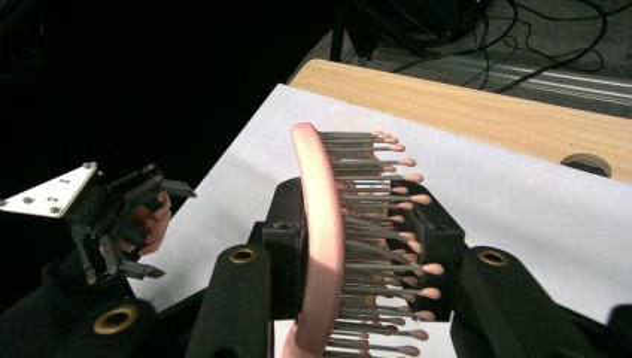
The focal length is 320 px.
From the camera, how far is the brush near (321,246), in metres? about 0.074 m
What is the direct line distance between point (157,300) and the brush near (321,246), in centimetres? about 58.8 cm
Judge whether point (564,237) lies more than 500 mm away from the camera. no
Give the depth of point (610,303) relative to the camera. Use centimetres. about 30.1 cm
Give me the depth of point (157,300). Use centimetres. about 55.7 cm
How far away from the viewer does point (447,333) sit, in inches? about 13.7 in
